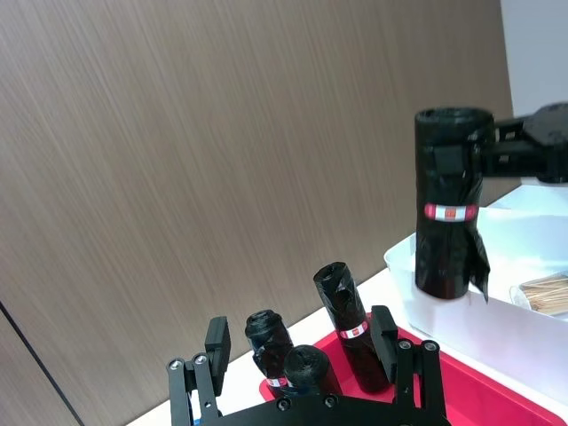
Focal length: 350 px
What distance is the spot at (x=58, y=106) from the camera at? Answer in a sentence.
In camera coordinates, the spot at (x=58, y=106) has a depth of 42.8 centimeters.
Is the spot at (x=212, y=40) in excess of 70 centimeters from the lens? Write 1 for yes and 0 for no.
0
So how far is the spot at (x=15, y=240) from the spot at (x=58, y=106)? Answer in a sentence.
Between the spot at (x=15, y=240) and the spot at (x=58, y=106), the distance is 17.1 centimeters.
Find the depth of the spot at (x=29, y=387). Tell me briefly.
The spot at (x=29, y=387) is at a depth of 44.6 centimeters.
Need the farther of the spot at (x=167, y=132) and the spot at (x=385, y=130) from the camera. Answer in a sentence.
Measured from the camera, the farther of the spot at (x=167, y=132) and the spot at (x=385, y=130) is the spot at (x=385, y=130).
